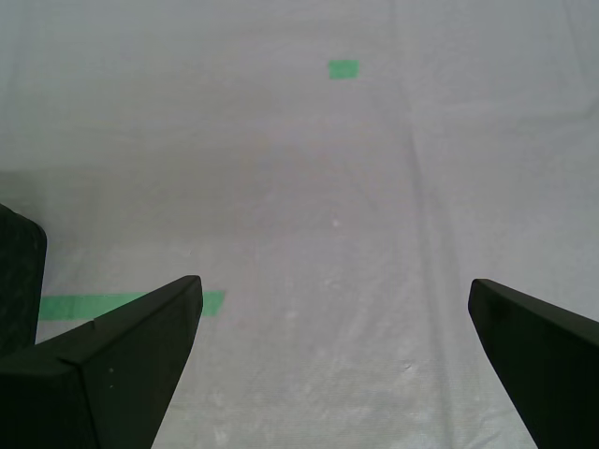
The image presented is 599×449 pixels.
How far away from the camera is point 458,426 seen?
255mm

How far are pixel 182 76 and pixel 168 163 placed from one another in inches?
3.53

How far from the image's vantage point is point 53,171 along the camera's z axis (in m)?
0.31

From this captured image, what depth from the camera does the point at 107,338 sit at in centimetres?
6.5

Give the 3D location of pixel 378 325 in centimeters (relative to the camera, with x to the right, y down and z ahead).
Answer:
(5.5, 7.6, 27.5)

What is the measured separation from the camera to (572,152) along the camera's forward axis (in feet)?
1.03

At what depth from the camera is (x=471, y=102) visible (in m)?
0.33

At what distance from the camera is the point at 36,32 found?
0.35 meters

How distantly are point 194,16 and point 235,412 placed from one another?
36.3 cm

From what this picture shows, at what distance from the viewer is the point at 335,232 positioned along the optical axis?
295 millimetres

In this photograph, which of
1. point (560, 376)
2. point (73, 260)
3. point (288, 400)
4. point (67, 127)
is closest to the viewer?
point (560, 376)

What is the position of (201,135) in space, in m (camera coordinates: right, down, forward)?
(-0.093, -0.081, 0.320)

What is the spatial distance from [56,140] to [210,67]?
152 mm

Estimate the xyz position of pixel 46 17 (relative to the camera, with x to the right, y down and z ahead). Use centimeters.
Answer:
(-25.8, -20.8, 35.5)

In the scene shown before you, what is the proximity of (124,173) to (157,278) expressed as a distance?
9.8 cm

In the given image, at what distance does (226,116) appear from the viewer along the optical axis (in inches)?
12.79

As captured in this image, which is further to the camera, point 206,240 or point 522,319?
point 206,240

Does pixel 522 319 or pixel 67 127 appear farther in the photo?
pixel 67 127

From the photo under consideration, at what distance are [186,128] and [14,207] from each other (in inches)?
6.20

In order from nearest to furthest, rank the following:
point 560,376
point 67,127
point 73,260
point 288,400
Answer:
1. point 560,376
2. point 288,400
3. point 73,260
4. point 67,127

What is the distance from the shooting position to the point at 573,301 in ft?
0.92

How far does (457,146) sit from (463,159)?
0.044ft

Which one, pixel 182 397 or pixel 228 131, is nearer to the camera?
pixel 182 397
